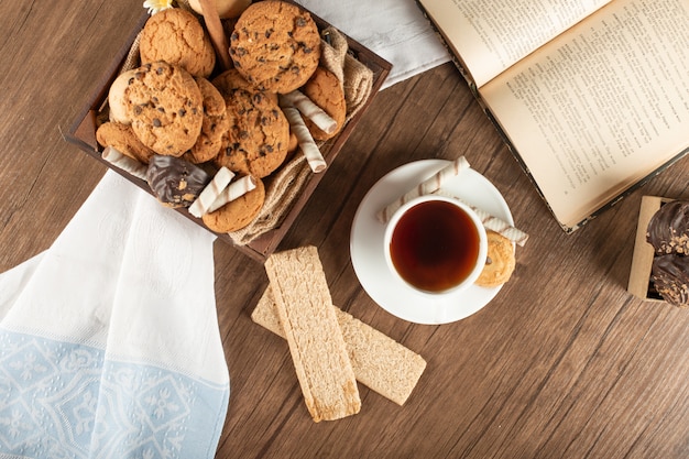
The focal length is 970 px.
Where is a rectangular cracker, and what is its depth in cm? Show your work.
Location: (361, 351)
Edges: (260, 301), (418, 378)
Span in the image = sqrt((418 - 260)^2 + (378 - 301)^2) = 176 px
Actual span: about 15.5 cm
Depth = focal length * actual span / span in the image = 970 * 15.5 / 176 = 85.4 cm
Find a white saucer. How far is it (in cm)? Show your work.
Location: (376, 257)
Edges: (401, 318), (436, 160)
Span in the image = sqrt((436 - 401)^2 + (318 - 160)^2) = 162 px
Actual span: about 13.8 cm
Depth = focal length * actual span / span in the image = 970 * 13.8 / 162 = 82.6 cm
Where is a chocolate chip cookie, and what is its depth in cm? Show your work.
Location: (251, 128)
Edges: (234, 69), (263, 176)
Span in the image = sqrt((263 - 234)^2 + (176 - 69)^2) = 111 px
Actual span: about 8.1 cm
Depth = focal length * actual span / span in the image = 970 * 8.1 / 111 = 70.8 cm
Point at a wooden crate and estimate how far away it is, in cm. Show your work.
Location: (327, 150)
Edges: (69, 130), (345, 141)
Span in the image = sqrt((345 - 69)^2 + (141 - 130)^2) = 276 px
Actual span: about 21.5 cm
Depth = focal length * actual span / span in the image = 970 * 21.5 / 276 = 75.6 cm
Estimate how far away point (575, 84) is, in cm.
82.5
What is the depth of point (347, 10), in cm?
84.1
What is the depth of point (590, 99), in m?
0.83
